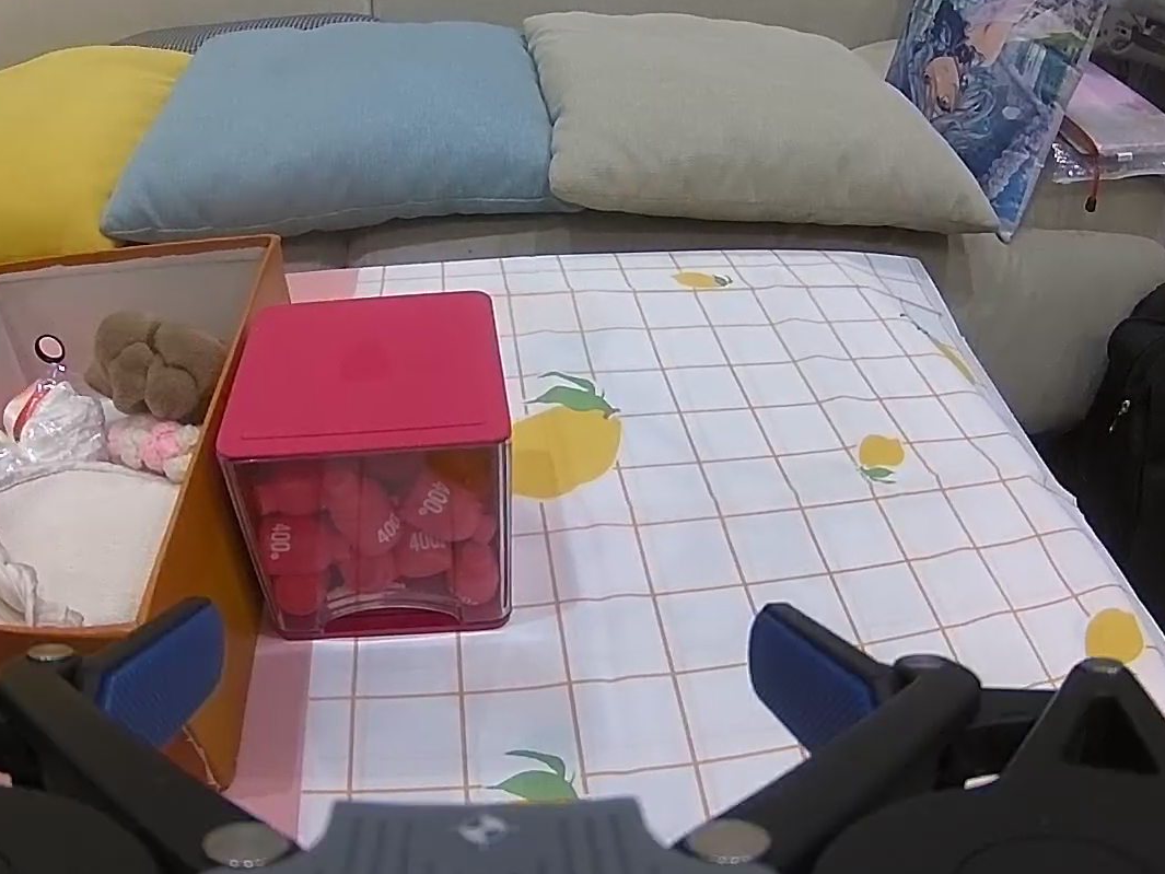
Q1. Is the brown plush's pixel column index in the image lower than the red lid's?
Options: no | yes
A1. yes

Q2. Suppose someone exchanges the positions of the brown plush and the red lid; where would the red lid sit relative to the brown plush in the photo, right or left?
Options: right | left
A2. left

